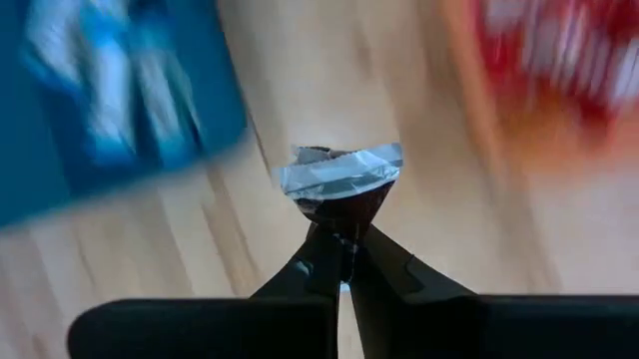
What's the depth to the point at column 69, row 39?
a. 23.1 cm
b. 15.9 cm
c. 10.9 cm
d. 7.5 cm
a.
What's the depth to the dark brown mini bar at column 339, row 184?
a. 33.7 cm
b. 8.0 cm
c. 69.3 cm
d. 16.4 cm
b.
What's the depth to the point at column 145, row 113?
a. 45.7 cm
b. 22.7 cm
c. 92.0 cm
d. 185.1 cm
b.
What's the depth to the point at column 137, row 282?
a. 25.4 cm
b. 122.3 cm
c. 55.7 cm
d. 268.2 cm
a.
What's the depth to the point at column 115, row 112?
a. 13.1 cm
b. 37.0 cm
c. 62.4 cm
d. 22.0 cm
d.
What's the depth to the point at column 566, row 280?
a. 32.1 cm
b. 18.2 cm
b.
